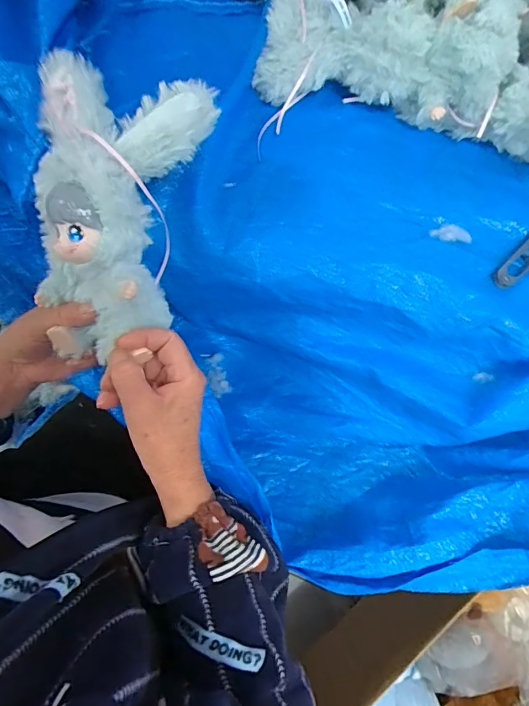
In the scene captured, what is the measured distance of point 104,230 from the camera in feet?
0.931

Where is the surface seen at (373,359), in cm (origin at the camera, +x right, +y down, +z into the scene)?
(10.5, 0.7, 40.0)

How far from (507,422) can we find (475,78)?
29.2 centimetres

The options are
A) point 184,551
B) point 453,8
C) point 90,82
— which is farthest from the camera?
point 453,8

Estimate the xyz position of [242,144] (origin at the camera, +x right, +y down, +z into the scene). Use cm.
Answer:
(-2.1, -19.7, 39.2)

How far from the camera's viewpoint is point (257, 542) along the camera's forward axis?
29.5 cm

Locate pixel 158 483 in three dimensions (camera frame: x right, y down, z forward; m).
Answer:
(-0.076, 0.093, 0.295)

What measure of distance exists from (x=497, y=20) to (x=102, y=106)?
32.5cm

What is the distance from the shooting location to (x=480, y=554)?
372 mm

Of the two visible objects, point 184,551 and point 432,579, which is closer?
point 184,551

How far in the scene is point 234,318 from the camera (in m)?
0.454

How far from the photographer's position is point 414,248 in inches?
14.29

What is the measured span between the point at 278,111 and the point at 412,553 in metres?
0.437

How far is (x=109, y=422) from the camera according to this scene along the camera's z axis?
1.621 feet

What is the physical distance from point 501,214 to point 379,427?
0.758 feet

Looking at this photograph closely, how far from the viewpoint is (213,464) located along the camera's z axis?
1.404ft

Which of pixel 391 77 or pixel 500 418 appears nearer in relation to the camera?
pixel 500 418

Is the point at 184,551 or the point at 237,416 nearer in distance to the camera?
the point at 184,551

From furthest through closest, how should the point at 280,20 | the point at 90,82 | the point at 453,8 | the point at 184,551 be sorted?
the point at 280,20
the point at 453,8
the point at 90,82
the point at 184,551

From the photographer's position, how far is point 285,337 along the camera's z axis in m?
0.437

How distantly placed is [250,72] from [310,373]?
0.307 m

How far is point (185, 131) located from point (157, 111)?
0.131 feet

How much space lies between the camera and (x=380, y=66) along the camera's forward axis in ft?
1.225
